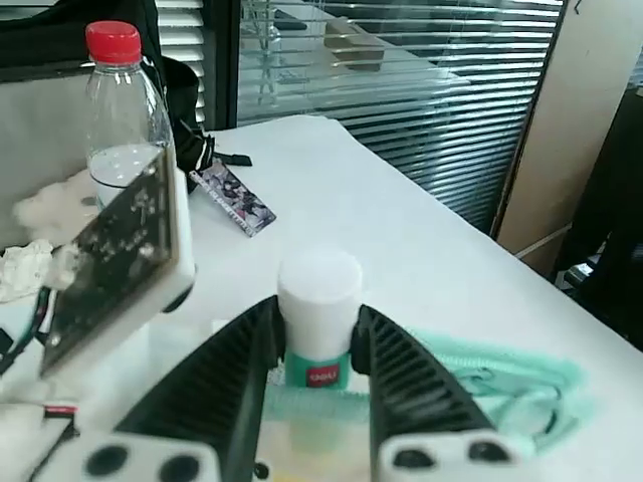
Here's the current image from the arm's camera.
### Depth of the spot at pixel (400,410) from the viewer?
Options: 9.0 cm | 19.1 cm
9.0 cm

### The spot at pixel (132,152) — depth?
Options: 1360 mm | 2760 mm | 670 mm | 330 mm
330 mm

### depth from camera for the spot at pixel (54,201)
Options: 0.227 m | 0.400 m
0.400 m

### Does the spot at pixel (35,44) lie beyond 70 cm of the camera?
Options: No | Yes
No

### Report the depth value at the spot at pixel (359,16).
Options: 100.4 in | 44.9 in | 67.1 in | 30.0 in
30.0 in

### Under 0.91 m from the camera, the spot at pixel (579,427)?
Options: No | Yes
Yes

